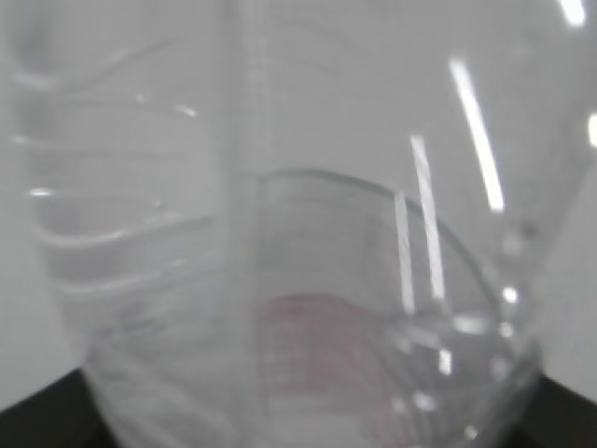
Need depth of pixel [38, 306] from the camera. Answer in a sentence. That's 34.0 cm.
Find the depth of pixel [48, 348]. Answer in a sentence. That's 33.6 cm.
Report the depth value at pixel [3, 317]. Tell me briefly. Maybe 34.1 cm.
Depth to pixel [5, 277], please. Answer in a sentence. That's 34.4 cm.
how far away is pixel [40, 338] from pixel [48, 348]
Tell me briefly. 1.0 cm or so.
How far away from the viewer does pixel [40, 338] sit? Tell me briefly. Estimated at 33.7 cm.
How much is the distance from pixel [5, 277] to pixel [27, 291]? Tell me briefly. Straight line: 2.1 cm.
